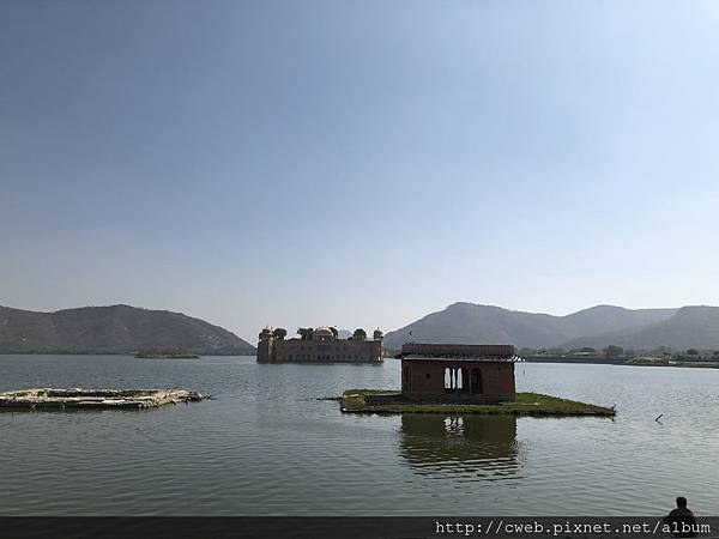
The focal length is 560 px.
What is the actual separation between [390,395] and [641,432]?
28865 millimetres

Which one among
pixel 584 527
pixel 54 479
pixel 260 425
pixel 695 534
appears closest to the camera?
pixel 695 534

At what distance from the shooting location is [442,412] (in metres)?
53.2

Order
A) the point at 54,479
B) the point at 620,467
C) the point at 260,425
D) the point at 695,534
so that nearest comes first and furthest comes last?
the point at 695,534, the point at 54,479, the point at 620,467, the point at 260,425

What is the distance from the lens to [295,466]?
3152 cm

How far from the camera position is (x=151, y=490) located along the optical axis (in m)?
26.0

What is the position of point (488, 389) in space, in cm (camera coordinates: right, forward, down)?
(1453, 6306, 1358)

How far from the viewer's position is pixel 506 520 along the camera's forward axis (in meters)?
22.3

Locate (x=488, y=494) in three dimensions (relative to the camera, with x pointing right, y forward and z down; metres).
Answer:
(6.03, 26.19, 10.52)

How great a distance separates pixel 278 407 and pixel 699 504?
44.6 metres

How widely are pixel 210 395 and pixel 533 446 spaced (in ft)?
163

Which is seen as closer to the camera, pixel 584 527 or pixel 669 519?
pixel 669 519

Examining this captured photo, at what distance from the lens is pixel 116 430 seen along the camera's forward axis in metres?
43.8

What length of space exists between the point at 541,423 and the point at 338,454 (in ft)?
76.1

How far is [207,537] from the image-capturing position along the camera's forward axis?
65.2ft

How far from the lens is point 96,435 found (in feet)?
135

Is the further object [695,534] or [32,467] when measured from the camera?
[32,467]

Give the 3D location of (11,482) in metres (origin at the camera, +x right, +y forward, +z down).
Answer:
(-16.88, 27.11, 10.31)

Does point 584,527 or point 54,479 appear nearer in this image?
point 584,527

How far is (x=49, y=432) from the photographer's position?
4203 cm

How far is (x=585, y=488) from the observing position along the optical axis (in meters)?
27.7

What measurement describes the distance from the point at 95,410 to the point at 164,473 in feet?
104

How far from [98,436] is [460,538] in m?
30.8
